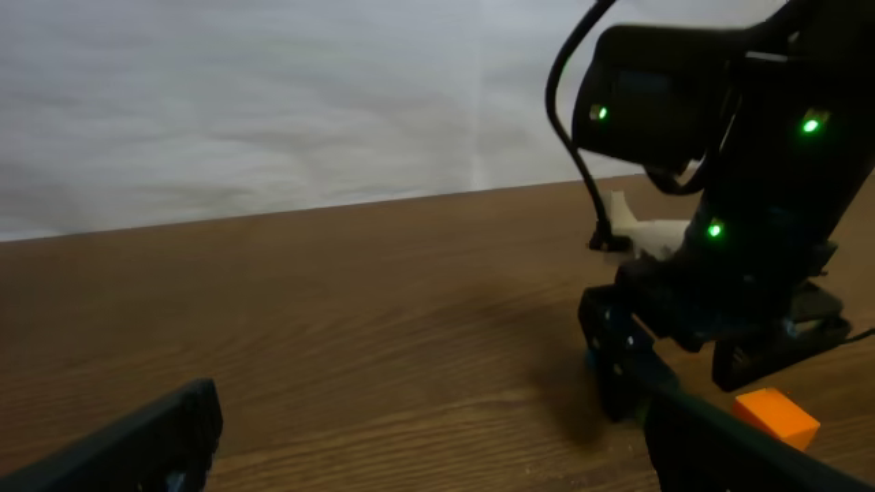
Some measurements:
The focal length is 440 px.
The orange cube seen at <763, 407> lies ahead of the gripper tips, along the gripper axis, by 7.5 cm.
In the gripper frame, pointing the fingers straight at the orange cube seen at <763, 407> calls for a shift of 13.8 cm right and 7.0 cm down.
